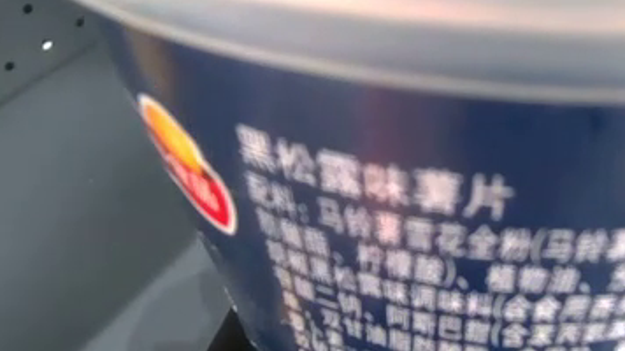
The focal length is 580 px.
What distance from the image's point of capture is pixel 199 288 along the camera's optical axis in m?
0.283

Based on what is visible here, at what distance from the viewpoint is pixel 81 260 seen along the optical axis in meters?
0.292

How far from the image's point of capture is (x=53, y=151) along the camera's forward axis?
339mm

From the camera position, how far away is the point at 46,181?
1.068 feet

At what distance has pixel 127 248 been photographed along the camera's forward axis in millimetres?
297

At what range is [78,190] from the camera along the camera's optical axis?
12.62 inches

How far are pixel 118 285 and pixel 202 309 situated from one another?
4.2cm

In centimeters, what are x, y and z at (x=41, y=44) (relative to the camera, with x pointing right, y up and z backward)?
(-15.7, 7.6, -37.6)

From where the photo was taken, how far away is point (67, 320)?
0.273 meters

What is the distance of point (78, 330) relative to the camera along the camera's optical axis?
10.61 inches

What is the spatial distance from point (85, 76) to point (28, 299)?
0.505 feet

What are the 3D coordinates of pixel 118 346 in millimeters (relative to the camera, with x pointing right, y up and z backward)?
(-84, -76, -263)

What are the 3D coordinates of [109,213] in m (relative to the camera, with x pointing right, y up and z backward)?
(-0.101, -0.020, -0.310)

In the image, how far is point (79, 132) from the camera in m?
0.349
